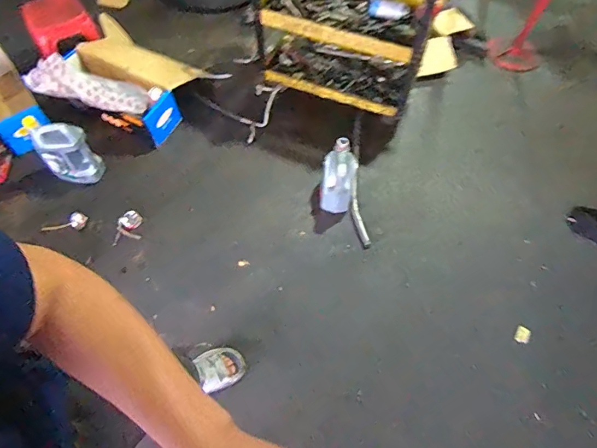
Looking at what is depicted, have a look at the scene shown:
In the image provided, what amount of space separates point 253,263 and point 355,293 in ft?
1.391

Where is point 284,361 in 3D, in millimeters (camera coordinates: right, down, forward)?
(-53, 502, 1493)

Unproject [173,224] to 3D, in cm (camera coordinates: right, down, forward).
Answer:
(-53.0, 0.1, 173.5)

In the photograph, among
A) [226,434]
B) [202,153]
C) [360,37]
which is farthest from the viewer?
[202,153]

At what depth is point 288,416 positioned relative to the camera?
1418 millimetres

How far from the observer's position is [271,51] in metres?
2.068

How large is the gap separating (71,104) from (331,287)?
1375 millimetres

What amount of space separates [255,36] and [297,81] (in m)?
0.399

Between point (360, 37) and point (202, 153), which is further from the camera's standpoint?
point (202, 153)

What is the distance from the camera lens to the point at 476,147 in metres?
2.005

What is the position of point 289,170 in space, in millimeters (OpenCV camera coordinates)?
(-39, -229, 1767)

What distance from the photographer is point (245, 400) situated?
145.6cm

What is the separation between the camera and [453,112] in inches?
83.79

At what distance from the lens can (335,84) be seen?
2.024 metres

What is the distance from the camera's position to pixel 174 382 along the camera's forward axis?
411mm

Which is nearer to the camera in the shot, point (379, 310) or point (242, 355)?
point (242, 355)

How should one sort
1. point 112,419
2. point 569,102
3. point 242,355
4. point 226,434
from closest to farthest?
point 226,434, point 112,419, point 242,355, point 569,102

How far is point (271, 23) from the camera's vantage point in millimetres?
1724

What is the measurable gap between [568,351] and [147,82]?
2305mm

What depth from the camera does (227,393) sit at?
1467mm

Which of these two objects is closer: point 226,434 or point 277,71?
point 226,434

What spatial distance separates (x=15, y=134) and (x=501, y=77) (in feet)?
8.038

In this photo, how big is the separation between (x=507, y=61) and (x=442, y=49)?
416mm
